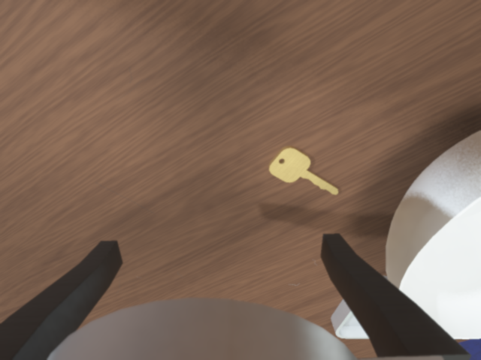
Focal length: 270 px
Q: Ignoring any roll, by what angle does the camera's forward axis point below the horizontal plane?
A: around 54°
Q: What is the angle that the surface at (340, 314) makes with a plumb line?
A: around 0°
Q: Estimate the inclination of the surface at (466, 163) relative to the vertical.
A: around 17°
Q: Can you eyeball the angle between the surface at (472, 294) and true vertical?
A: around 26°
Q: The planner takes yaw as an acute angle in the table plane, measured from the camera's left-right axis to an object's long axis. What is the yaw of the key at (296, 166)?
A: around 34°
